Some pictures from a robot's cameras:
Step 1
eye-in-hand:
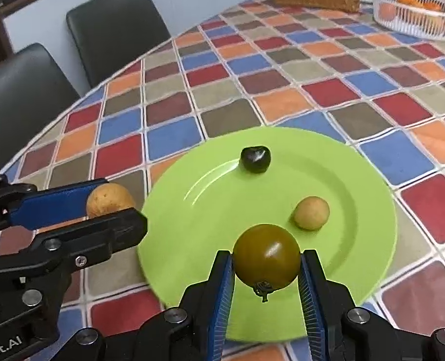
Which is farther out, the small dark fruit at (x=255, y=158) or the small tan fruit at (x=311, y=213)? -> the small dark fruit
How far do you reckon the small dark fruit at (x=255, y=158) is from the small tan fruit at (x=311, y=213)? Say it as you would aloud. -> three inches
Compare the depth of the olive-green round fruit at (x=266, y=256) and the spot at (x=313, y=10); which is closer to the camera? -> the olive-green round fruit at (x=266, y=256)
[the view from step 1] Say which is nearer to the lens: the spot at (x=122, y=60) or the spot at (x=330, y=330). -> the spot at (x=330, y=330)
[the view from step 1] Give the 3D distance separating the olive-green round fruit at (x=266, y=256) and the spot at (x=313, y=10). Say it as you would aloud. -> thirty-two inches
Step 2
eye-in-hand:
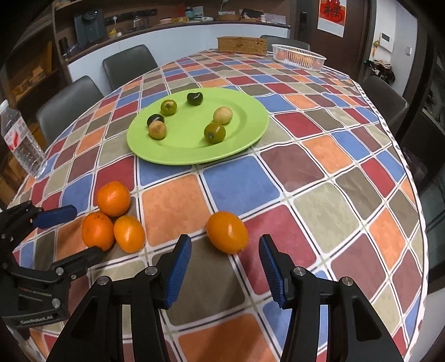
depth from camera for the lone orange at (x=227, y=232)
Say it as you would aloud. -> five inches
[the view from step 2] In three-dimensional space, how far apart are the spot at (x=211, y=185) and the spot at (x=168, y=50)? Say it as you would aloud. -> fifty-nine inches
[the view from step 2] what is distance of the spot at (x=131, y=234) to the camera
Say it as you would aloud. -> five inches
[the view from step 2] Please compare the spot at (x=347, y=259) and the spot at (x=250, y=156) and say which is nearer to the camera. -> the spot at (x=347, y=259)
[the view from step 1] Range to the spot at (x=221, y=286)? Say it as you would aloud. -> four inches
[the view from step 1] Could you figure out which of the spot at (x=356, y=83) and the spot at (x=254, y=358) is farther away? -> the spot at (x=356, y=83)
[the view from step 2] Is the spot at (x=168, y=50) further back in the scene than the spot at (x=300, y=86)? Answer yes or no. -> yes
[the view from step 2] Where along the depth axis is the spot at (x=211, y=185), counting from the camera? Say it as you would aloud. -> seven inches
